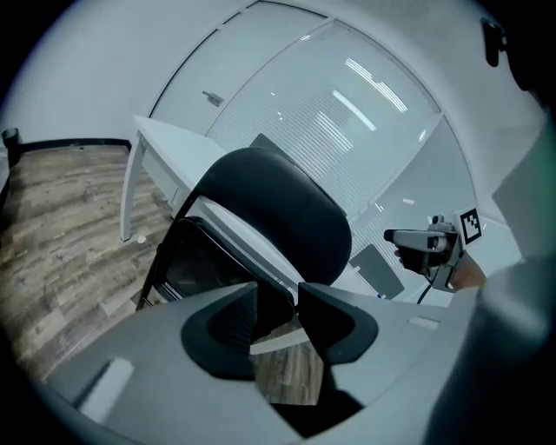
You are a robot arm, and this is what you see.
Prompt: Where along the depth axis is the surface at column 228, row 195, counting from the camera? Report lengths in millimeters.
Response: 300

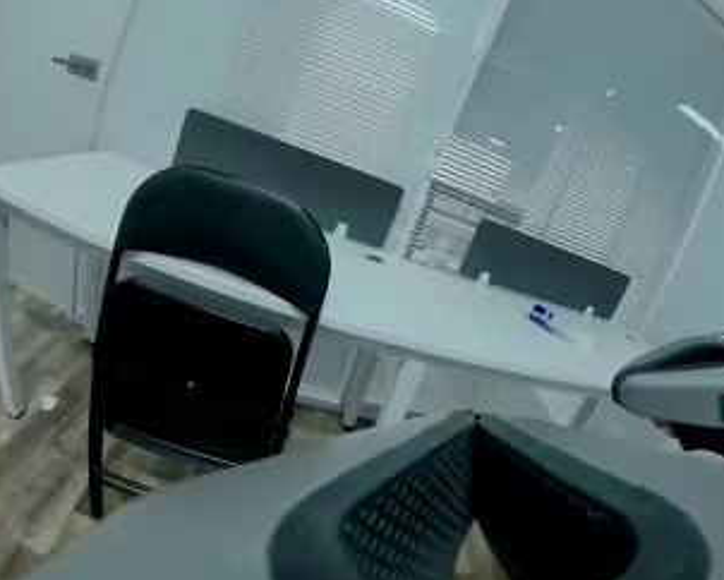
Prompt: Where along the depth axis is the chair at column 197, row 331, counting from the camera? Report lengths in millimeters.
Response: 760

